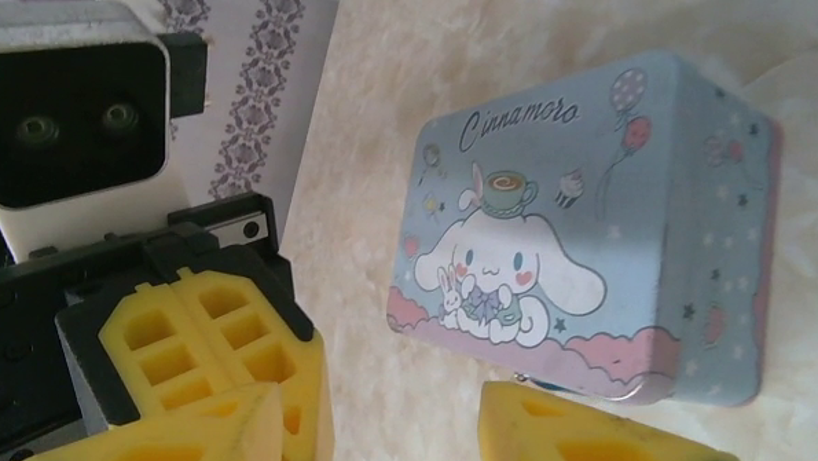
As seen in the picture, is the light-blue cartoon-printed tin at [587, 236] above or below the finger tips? The light-blue cartoon-printed tin at [587, 236] appears above the finger tips in the picture.
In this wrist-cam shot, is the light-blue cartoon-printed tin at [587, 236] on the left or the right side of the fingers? Going by the photo, right.
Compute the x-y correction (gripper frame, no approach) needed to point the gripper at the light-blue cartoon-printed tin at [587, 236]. The gripper should go 0.080 metres to the right and 0.029 metres down.
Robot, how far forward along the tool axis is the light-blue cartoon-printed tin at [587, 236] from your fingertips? The light-blue cartoon-printed tin at [587, 236]: 0.112 metres.
